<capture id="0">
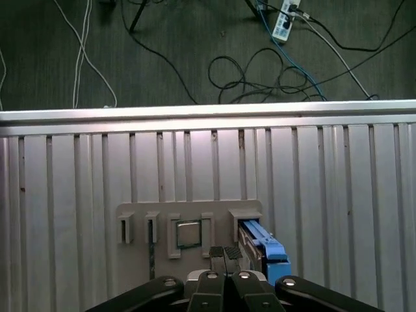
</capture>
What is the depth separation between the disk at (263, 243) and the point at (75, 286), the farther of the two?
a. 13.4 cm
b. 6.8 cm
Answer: a.
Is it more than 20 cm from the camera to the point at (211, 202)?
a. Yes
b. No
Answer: a.
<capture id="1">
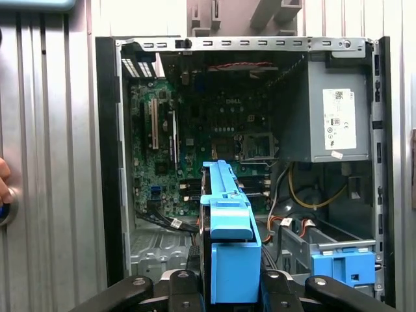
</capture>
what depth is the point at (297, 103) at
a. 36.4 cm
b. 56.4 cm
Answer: a.
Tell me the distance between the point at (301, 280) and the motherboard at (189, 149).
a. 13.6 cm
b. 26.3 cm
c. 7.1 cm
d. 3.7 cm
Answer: b.
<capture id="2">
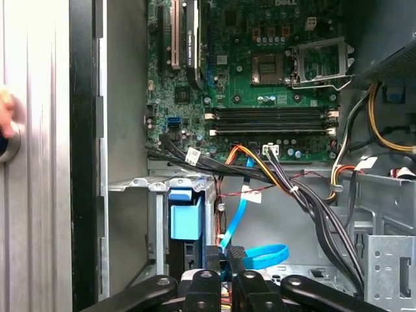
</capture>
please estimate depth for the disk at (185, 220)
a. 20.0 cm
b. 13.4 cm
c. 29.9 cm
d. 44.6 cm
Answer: a.
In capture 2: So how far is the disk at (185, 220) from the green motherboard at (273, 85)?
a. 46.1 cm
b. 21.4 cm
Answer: b.
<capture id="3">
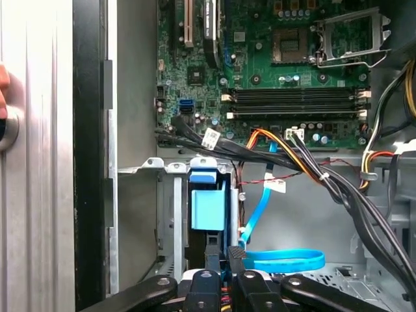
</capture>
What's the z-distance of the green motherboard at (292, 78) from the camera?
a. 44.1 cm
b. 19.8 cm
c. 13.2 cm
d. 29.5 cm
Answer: d.
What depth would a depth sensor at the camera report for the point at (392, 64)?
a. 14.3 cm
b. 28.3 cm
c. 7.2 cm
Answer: b.
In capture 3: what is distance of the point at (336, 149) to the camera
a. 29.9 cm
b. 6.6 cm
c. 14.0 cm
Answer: a.
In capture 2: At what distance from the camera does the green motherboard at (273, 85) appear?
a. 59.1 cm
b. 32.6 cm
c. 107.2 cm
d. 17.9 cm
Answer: b.
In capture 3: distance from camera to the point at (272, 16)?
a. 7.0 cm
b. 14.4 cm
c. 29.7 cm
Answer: c.
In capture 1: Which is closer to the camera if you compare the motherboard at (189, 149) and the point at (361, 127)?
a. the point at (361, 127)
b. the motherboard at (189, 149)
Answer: a.
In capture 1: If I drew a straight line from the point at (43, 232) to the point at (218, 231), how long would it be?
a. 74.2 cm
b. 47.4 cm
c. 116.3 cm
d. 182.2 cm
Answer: b.
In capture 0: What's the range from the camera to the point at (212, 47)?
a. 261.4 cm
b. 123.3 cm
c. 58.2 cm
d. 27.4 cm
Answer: b.
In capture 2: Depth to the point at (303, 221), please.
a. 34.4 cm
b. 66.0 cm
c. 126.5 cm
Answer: a.
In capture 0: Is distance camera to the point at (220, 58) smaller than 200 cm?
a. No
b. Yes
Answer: b.
